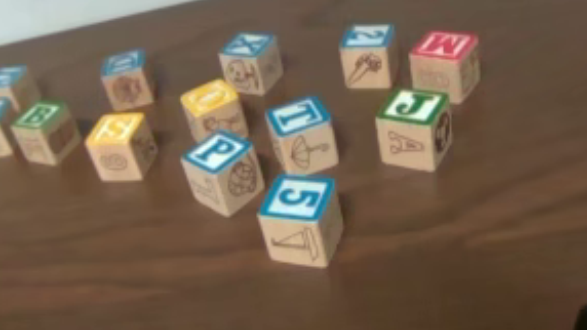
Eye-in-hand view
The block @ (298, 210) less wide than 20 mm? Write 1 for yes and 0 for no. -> 0
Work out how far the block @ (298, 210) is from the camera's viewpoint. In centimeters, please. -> 30 cm.
